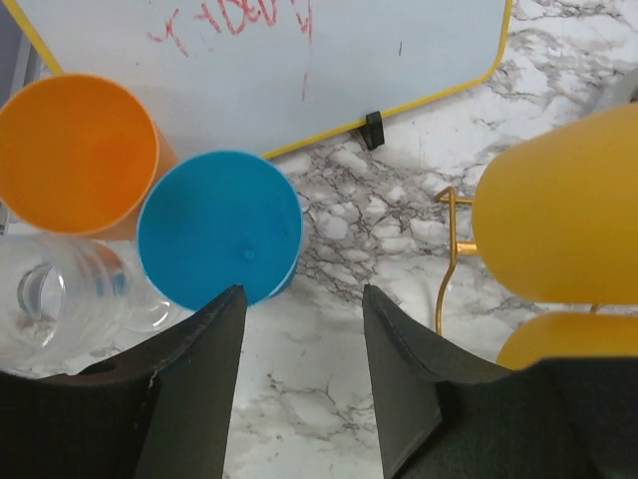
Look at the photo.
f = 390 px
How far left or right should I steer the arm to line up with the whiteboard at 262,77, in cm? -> 3.8 to the left
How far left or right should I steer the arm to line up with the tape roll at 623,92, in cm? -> 28.6 to the right
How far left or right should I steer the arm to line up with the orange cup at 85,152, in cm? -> 14.3 to the left
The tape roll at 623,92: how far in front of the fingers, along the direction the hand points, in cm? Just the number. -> 25.6
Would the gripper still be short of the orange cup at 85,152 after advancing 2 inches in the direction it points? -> Yes.
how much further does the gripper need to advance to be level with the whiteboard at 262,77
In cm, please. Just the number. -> 20.6
